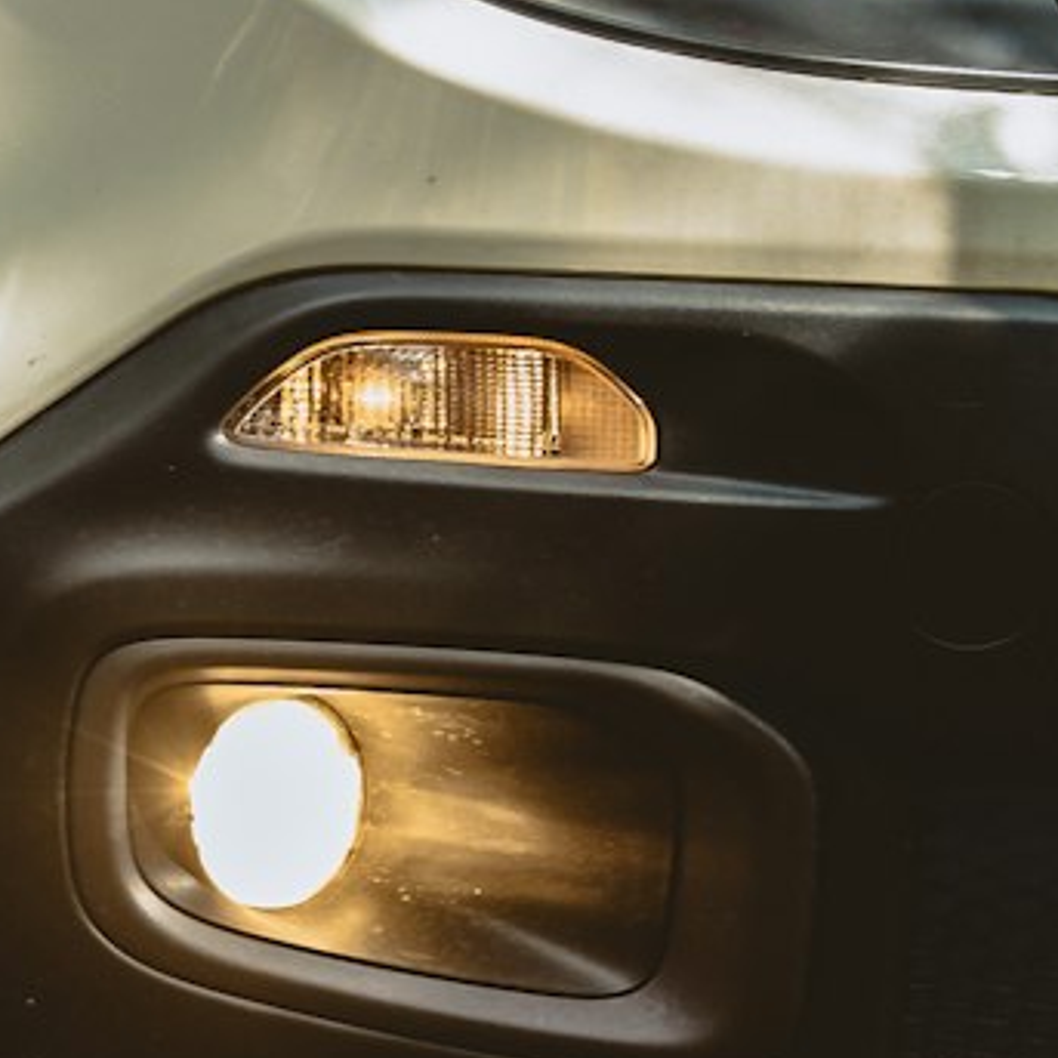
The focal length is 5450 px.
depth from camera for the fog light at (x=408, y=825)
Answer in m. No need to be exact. 1.72
